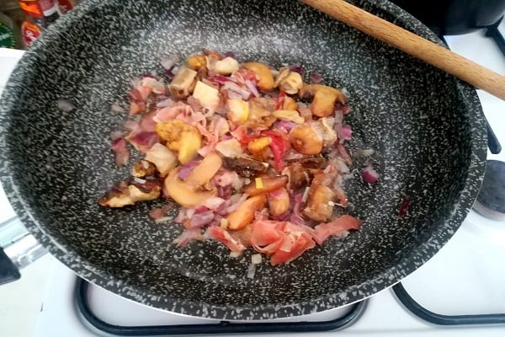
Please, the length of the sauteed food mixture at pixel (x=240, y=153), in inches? 6
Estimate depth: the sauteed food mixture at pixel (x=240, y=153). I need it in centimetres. 45
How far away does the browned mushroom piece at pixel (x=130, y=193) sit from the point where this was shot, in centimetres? 42
